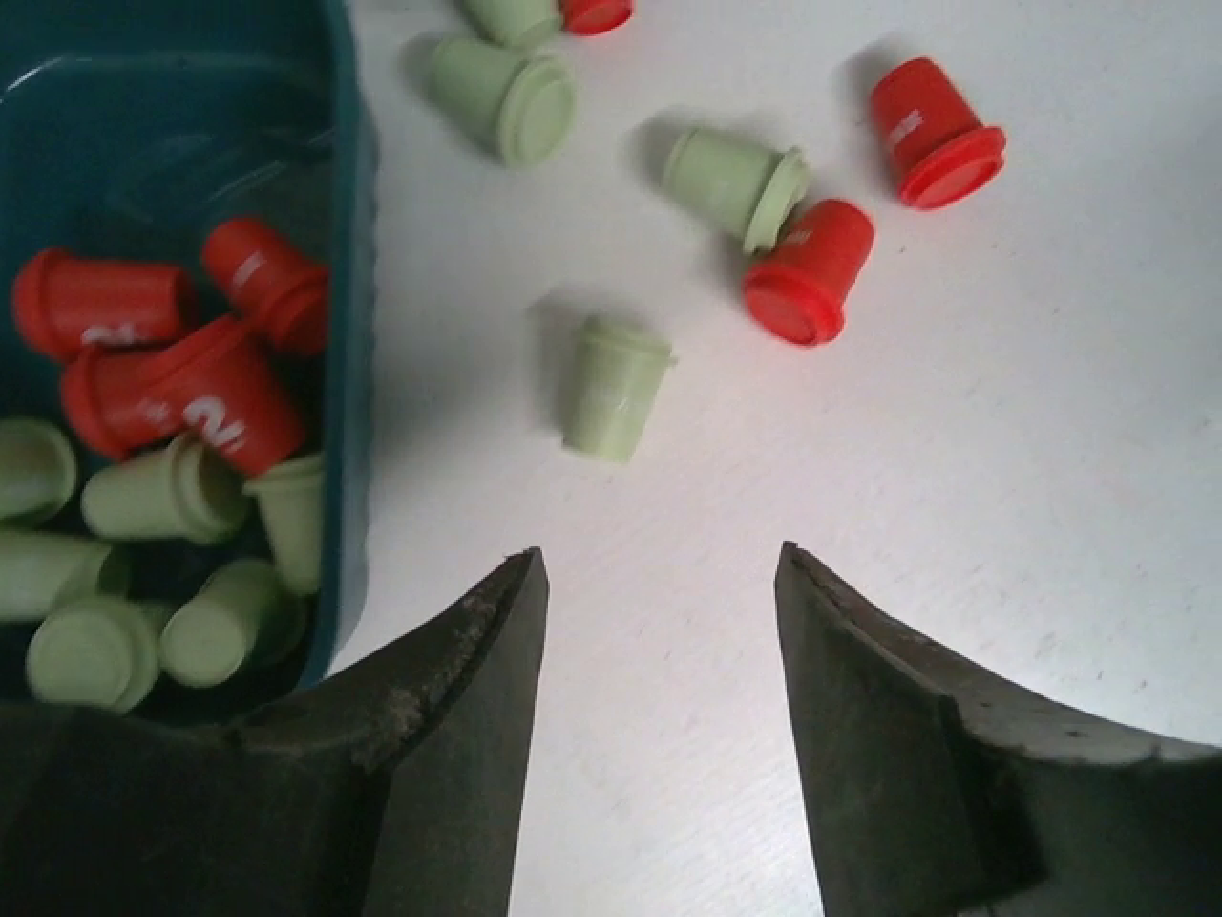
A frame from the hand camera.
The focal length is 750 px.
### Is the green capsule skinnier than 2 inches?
yes

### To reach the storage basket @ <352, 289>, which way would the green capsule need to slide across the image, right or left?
left

